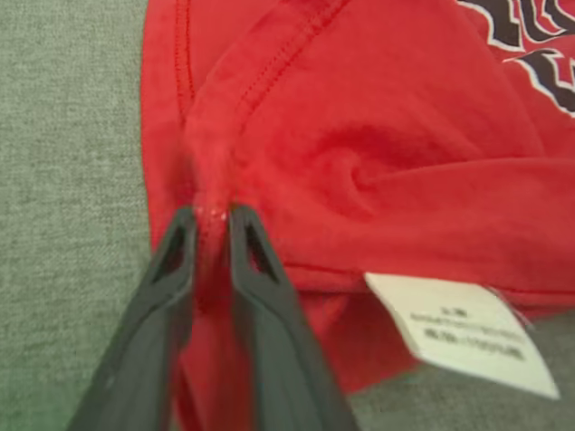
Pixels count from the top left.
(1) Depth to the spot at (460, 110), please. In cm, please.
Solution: 14.3 centimetres
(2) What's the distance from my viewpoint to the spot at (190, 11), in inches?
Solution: 5.9 inches
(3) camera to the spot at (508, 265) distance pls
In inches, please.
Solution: 4.6 inches
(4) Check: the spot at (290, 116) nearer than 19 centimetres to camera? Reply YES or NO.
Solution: YES
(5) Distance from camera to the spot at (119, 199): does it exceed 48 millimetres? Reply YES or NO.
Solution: YES
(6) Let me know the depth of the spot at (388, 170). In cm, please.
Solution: 13.1 centimetres
